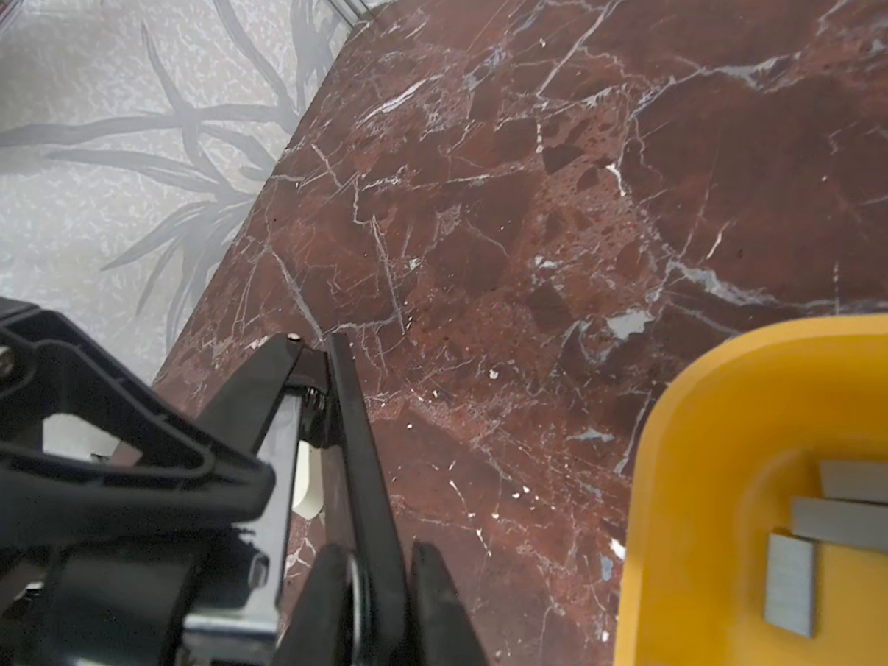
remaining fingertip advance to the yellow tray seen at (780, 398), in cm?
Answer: 6.8
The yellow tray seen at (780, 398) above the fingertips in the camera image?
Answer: yes
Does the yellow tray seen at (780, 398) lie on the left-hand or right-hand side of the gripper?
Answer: right
